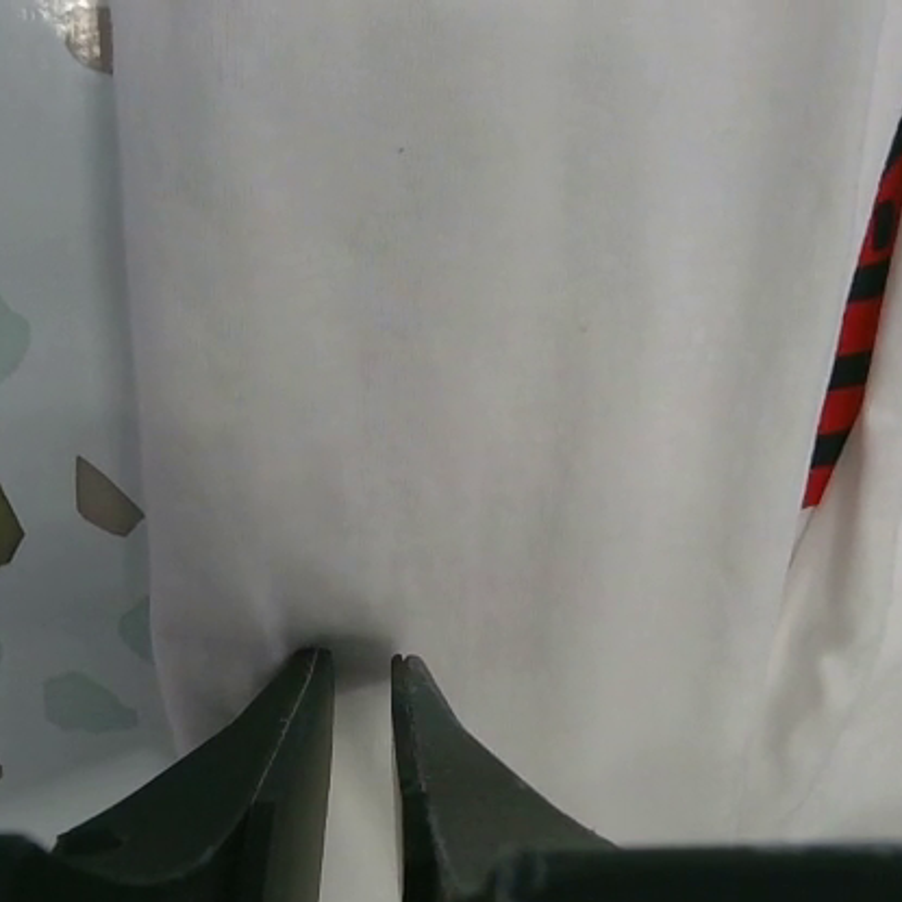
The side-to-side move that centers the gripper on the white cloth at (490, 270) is 2 centimetres to the right.
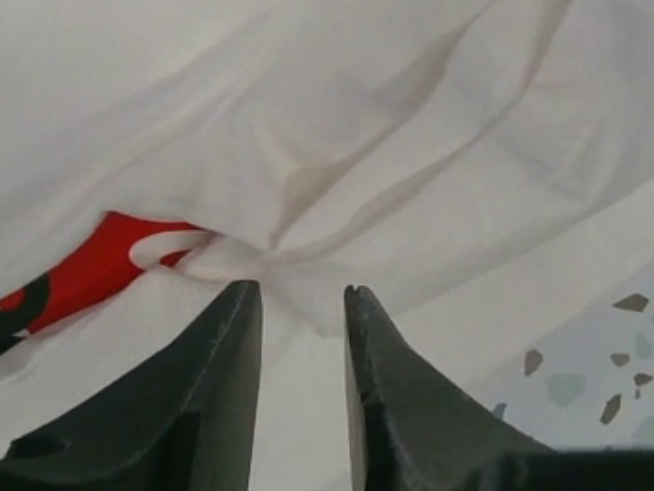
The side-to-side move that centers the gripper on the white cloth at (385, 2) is 2 centimetres to the right.
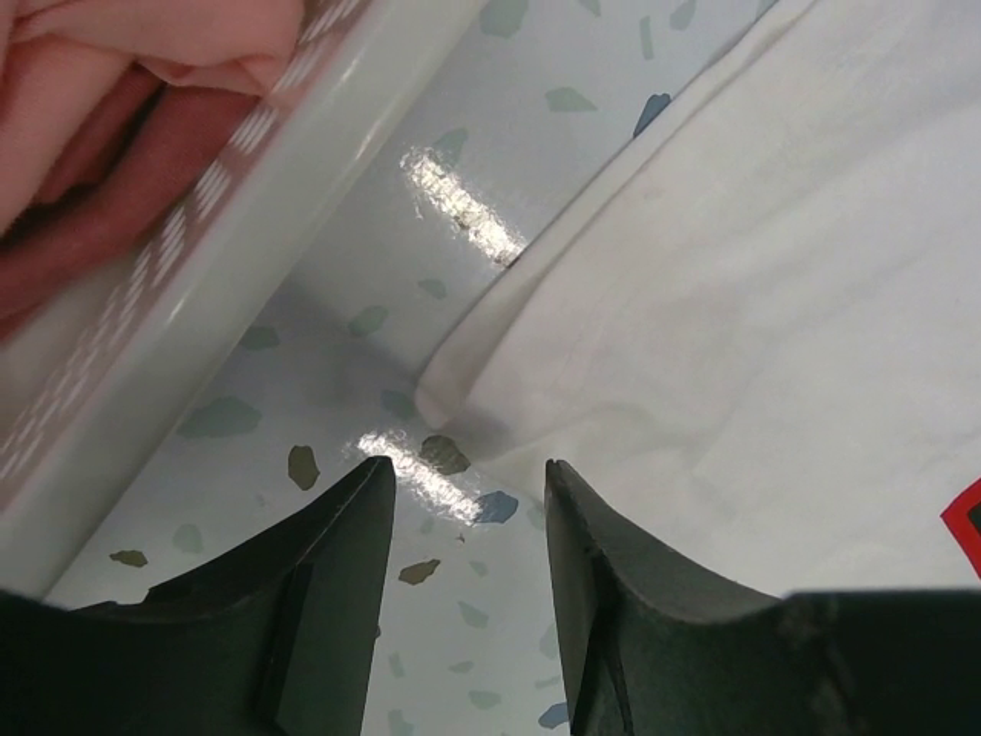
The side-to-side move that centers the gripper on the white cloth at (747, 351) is 9 centimetres to the right.
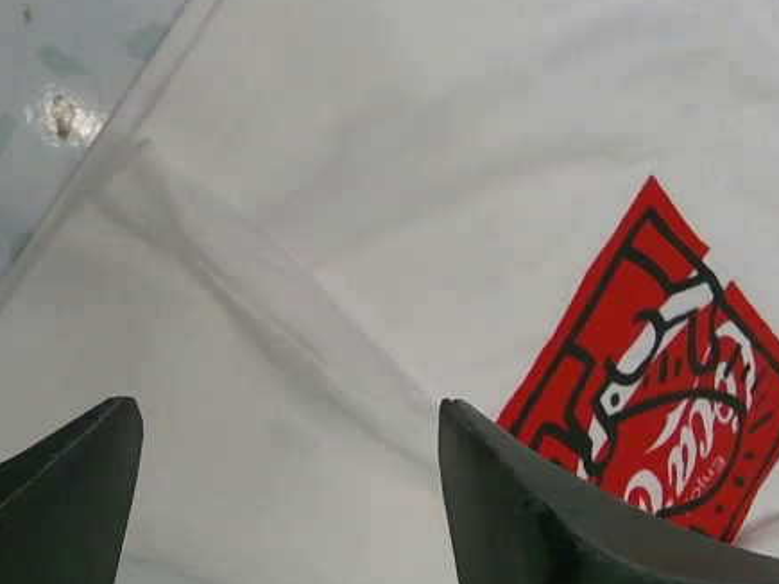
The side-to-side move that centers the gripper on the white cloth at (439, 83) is 5 centimetres to the right.
